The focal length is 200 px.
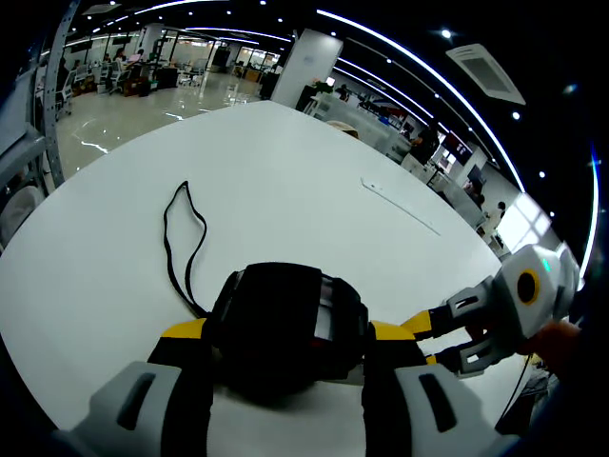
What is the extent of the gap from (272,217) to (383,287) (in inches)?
6.47

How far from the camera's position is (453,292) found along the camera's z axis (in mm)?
301

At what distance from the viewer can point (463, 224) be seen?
2.878 feet

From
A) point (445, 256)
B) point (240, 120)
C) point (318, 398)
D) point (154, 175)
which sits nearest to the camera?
point (318, 398)

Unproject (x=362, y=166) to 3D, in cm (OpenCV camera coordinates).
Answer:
(20.6, -20.3, 57.4)

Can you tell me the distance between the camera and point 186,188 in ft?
0.686

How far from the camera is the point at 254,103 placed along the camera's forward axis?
2.292 ft

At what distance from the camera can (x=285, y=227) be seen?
0.788ft

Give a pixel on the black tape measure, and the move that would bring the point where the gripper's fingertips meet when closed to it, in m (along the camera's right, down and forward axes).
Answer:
(286, 319), offset (-0.007, -0.025, -0.042)

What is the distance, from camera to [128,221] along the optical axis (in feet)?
0.498

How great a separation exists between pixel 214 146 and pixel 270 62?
6245 millimetres

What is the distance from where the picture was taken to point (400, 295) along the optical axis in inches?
9.21

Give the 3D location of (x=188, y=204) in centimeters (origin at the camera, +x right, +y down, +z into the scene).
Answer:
(-11.9, -3.1, 20.2)

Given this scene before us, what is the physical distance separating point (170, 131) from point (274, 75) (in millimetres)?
5489

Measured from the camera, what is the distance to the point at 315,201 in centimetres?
30.8

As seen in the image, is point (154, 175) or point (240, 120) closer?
point (154, 175)

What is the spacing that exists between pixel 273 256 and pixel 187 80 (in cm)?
569.2

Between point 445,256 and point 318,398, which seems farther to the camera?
point 445,256
